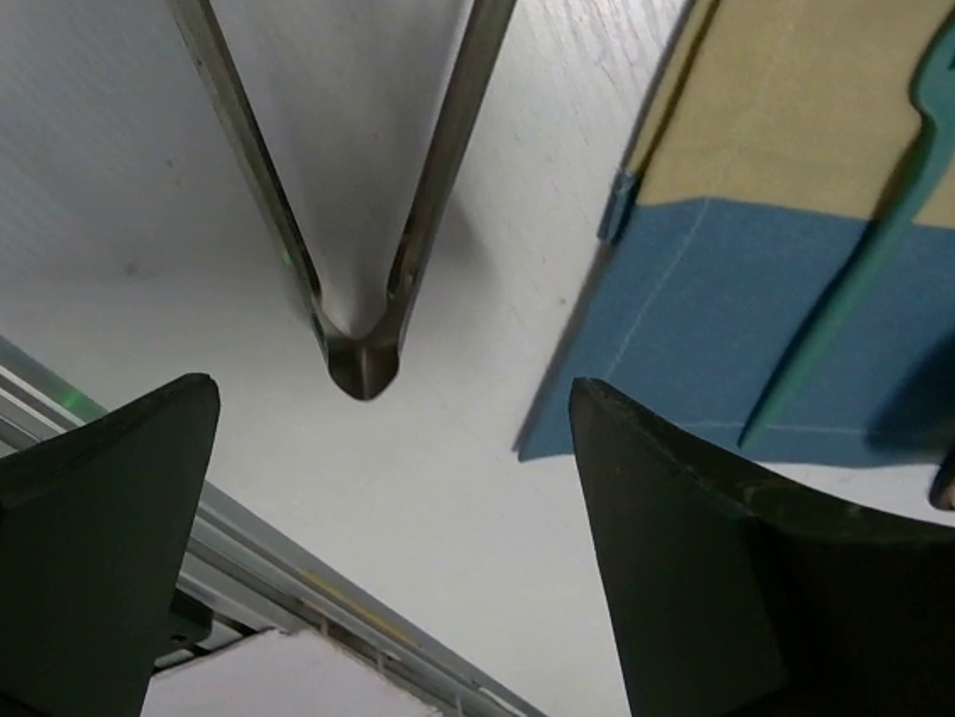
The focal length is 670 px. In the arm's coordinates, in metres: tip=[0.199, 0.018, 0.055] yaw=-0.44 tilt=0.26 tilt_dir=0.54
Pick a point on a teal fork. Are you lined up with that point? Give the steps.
Teal fork: pixel (940, 82)
Spot straight below the gripper: (371, 279)
Offset right in the image ≈ 0.137 m
Offset up in the image ≈ 0.051 m
Image right, in the arm's axes = (cos(yaw), sin(yaw)) = (cos(-0.44), sin(-0.44)) = (0.905, -0.426)
Image up, in the arm's axes = (-sin(yaw), cos(yaw)) = (0.426, 0.905)
Move = offset right · image right + offset up · image up = 0.137 · (0.905, -0.426) + 0.051 · (0.426, 0.905) = (0.146, -0.012) m
Target = tip + move = (0.199, 0.018) + (0.146, -0.012) = (0.345, 0.006) m
Distance to move = √(0.146² + (-0.012)²) = 0.146 m
Lined up (within 0.02 m)? 0.146 ≥ 0.02, so no
